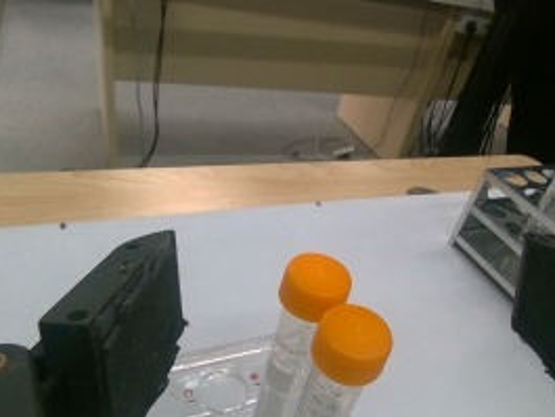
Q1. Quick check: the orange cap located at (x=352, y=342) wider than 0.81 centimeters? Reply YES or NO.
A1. YES

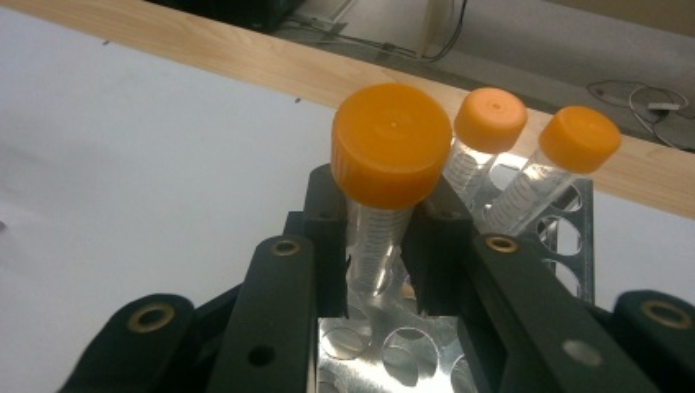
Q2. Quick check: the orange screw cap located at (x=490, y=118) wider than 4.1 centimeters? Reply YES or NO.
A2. NO

